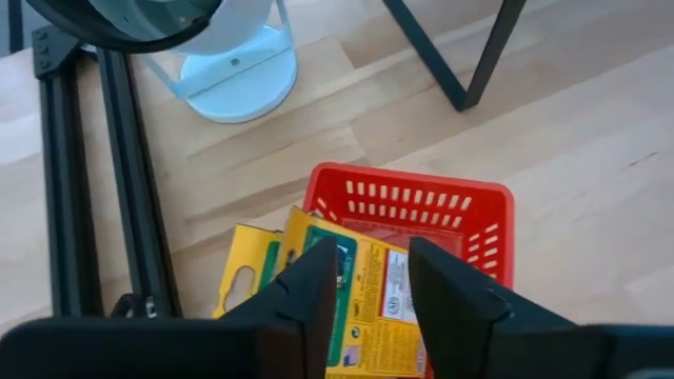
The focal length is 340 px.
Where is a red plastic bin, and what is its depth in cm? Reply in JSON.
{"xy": [396, 205], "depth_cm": 22.1}
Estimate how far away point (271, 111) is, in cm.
29.2
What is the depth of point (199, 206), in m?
0.266
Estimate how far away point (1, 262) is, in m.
0.264
